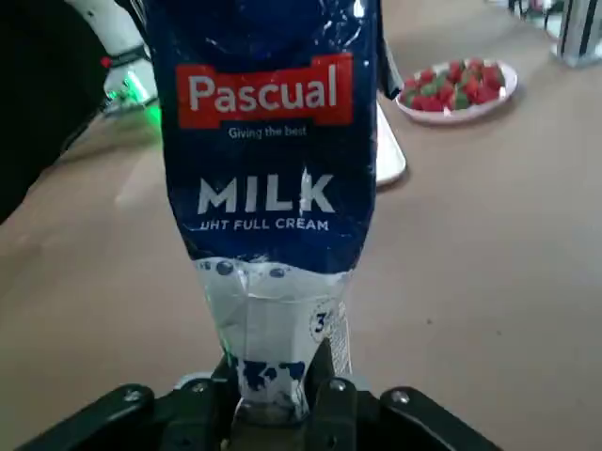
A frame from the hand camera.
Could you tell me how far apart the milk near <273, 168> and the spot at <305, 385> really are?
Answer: roughly 6.8 centimeters
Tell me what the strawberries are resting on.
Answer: The strawberries are on a light-coloured plate.
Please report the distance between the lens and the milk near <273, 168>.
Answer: roughly 9.7 centimeters
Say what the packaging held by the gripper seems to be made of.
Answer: Thin, shiny plastic
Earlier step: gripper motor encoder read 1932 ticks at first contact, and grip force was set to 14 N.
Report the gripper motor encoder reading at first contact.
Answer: The gripper motor encoder read 1932 ticks at first contact.
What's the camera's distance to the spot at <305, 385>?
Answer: roughly 11.4 centimeters
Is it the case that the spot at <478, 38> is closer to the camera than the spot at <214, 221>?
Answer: no
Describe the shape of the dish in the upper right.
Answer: Oval or rounded
